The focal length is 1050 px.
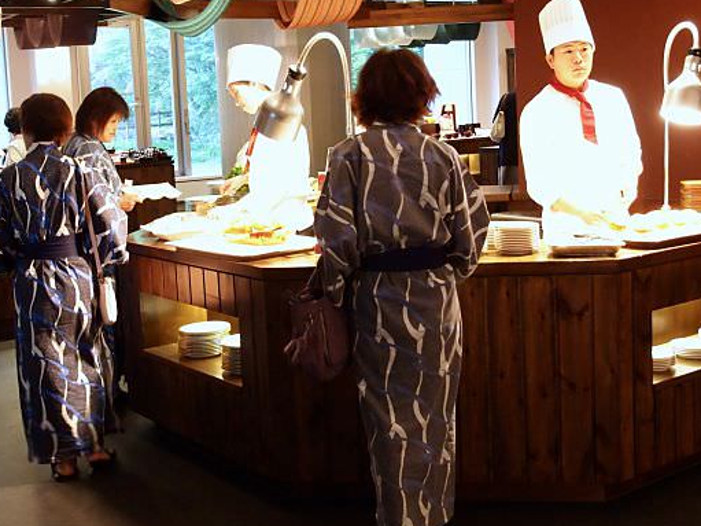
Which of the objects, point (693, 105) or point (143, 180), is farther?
point (143, 180)

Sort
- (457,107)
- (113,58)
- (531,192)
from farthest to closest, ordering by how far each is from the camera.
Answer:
(457,107) > (113,58) > (531,192)

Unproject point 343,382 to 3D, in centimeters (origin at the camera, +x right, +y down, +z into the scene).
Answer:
(-3, 44, 392)

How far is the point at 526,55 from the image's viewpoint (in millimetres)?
6217

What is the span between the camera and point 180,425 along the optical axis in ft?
15.2

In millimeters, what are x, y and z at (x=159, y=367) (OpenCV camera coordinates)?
(-854, 465, 4744)

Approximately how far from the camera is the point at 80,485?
4399 mm

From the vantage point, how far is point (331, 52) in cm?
1112

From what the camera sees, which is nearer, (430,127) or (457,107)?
(430,127)

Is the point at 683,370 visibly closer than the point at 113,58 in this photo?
Yes

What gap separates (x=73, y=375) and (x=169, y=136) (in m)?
9.98

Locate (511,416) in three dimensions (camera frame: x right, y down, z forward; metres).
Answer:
(0.59, 0.56, 3.86)

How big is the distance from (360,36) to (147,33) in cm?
315

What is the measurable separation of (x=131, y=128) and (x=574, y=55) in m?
10.0

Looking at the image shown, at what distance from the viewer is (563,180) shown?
457cm

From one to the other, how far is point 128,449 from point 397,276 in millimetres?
2085

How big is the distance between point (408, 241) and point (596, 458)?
4.02 ft

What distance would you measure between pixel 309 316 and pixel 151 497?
1.33 meters

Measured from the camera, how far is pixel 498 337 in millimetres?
3808

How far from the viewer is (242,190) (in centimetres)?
565

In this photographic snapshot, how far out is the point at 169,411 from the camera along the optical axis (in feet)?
15.5

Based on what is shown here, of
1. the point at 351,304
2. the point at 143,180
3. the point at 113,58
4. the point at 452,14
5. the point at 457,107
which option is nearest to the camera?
the point at 351,304

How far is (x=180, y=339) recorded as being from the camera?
15.3ft
